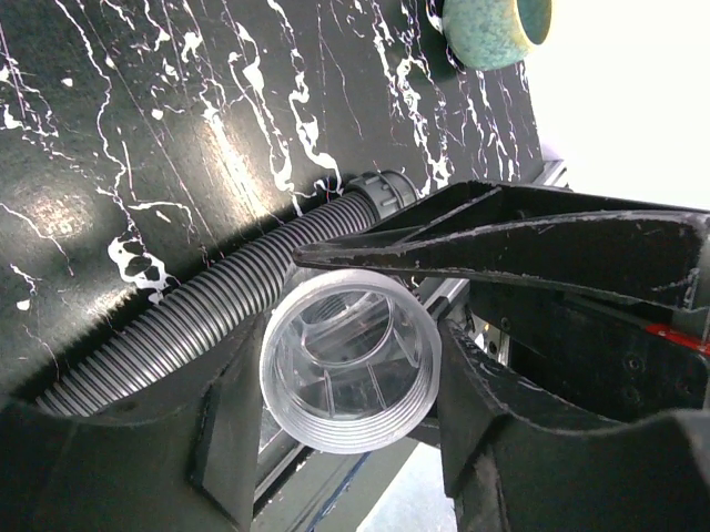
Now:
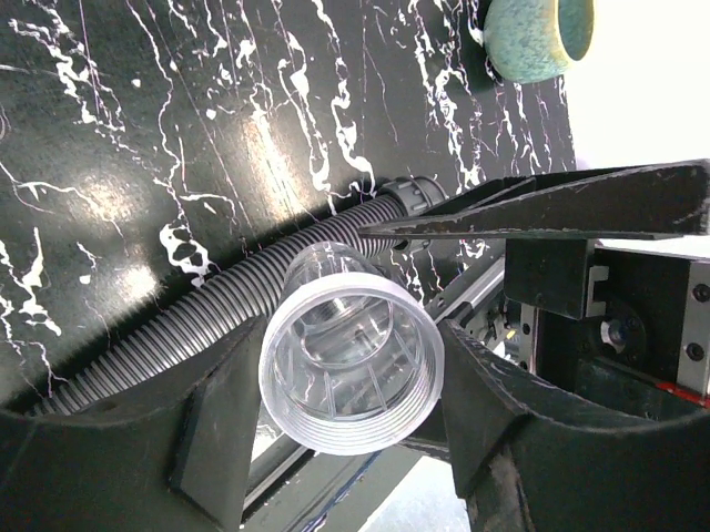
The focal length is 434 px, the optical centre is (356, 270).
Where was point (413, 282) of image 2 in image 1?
hidden
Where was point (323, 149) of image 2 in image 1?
[283, 146]
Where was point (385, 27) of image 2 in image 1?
[341, 15]
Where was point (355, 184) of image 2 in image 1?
[320, 182]
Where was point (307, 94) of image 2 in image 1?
[263, 89]
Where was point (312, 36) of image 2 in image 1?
[263, 26]
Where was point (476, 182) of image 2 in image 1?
[445, 173]
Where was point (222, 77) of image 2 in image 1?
[167, 73]
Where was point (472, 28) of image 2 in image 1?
[430, 15]
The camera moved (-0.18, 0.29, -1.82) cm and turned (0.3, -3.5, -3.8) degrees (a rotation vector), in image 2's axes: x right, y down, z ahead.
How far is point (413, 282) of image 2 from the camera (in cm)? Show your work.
In image 1: hidden, so can't triangulate
Depth ≈ 45.6 cm
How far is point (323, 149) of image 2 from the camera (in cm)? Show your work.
In image 1: (283, 146)
Lens distortion: small
Corrected for the turn = (283, 146) rotated by (-0.3, 3.5, 3.8) degrees = (318, 146)
Parallax in x = 318 − 323 = -5 px, too small to triangulate
Depth ≈ 36.2 cm
